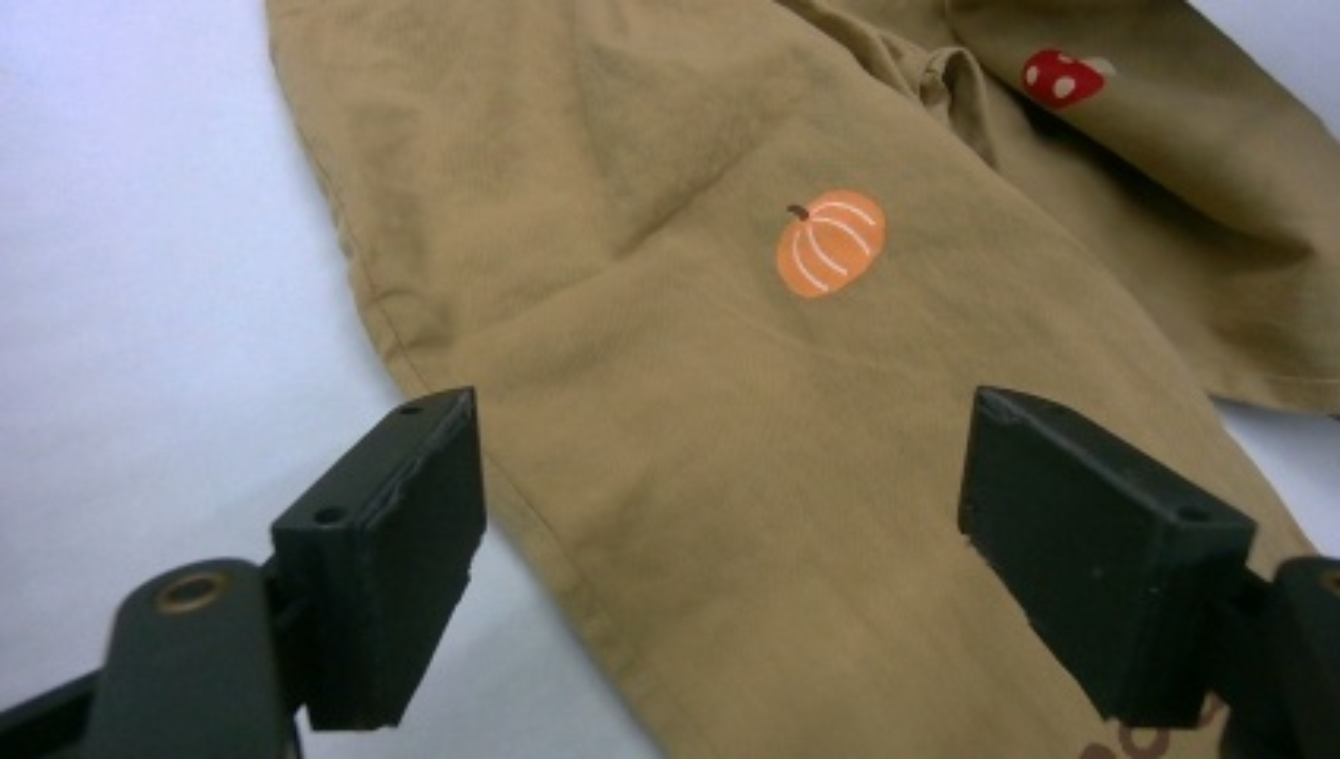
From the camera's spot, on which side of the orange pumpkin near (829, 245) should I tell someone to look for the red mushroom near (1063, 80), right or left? Right.
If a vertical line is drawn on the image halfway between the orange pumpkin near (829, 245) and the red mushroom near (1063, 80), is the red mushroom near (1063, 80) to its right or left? Right.
